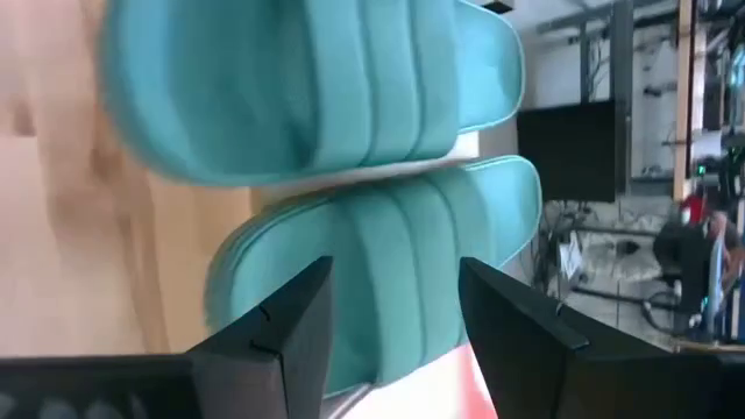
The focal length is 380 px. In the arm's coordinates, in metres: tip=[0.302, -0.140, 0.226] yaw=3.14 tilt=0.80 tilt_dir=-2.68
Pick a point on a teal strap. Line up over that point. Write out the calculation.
Teal strap: at (384, 251)
Going straight down, the gripper lands at: (292, 247)
Error right in the image ≈ 0.032 m
Error up in the image ≈ -0.003 m
Image right, in the arm's axes = (cos(yaw), sin(yaw)) = (cos(3.14), sin(3.14)) = (-1.000, 0.002)
Image up, in the arm's axes = (-sin(yaw), cos(yaw)) = (-0.002, -1.000)
Move = error right · image right + error up · image up = 0.032 · (-1.000, 0.002) + (-0.003) · (-0.002, -1.000) = (-0.032, 0.003) m
Goal = tip + move = (0.302, -0.140) + (-0.032, 0.003) = (0.270, -0.137) m
Distance to move = √((-0.032)² + 0.003²) = 0.032 m
Already lined up (within 0.02 m)? 0.032 ≥ 0.02, so no
